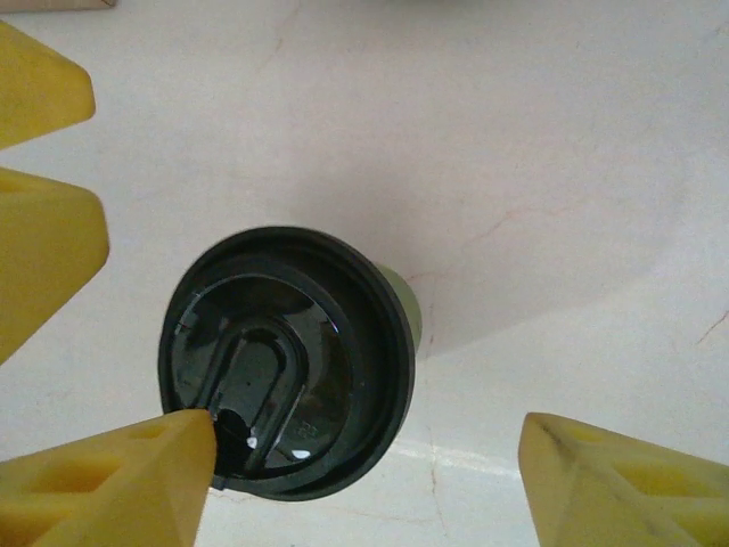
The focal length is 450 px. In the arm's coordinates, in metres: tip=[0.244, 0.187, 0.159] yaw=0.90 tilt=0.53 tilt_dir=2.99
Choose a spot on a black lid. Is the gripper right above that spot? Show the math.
Black lid: at (287, 339)
Spot straight below the gripper: (406, 384)
Error right in the picture ≈ -0.032 m
Error up in the picture ≈ 0.014 m
Picture right, in the arm's axes = (cos(yaw), sin(yaw)) = (cos(0.90), sin(0.90)) = (0.622, 0.783)
Picture up, in the arm's axes = (-sin(yaw), cos(yaw)) = (-0.783, 0.622)
Move = error right · picture right + error up · picture up = -0.032 · (0.622, 0.783) + 0.014 · (-0.783, 0.622) = (-0.031, -0.016) m
Goal = tip + move = (0.244, 0.187) + (-0.031, -0.016) = (0.213, 0.171) m
Length of the move = √((-0.031)² + (-0.016)²) = 0.035 m
Lined up (within 0.02 m)? 0.035 ≥ 0.02, so no
